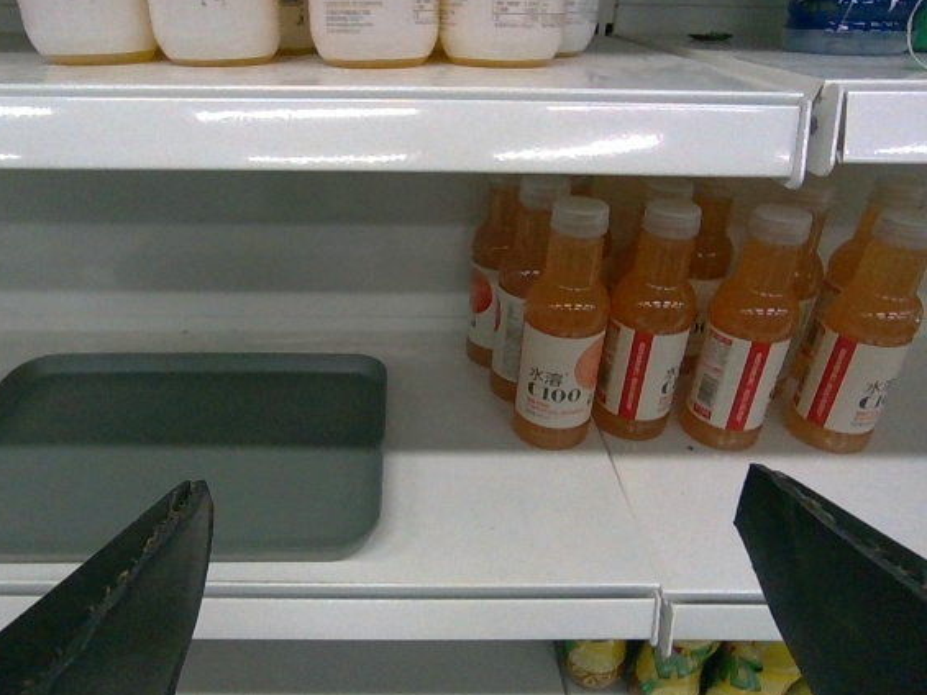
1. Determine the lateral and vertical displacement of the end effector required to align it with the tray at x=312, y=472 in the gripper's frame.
8.9 centimeters left, then 25.9 centimeters down
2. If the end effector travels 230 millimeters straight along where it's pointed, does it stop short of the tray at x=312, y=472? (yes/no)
Yes
